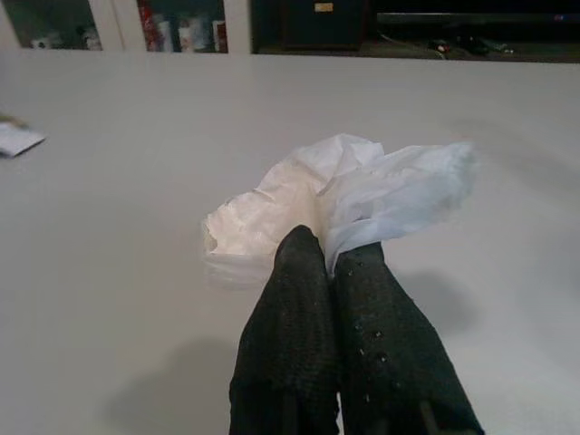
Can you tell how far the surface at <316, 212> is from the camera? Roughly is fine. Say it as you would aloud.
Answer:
one hundred seven millimetres
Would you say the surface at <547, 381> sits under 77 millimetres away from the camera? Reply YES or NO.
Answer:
NO
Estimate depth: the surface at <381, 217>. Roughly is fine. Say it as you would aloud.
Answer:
ninety-two millimetres
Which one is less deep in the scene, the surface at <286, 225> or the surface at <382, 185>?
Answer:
the surface at <382, 185>
